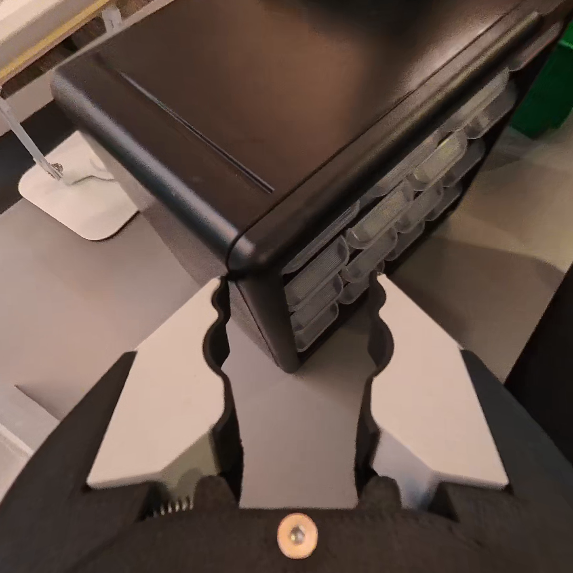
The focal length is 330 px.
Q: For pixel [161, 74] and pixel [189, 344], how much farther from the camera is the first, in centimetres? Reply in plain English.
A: 7.4cm.
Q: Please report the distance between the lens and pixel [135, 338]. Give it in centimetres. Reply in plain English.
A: 34.1cm from the camera.
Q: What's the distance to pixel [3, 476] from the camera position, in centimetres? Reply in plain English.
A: 29.0cm from the camera.
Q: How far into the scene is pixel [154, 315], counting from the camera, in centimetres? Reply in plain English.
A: Depth: 35.1cm.
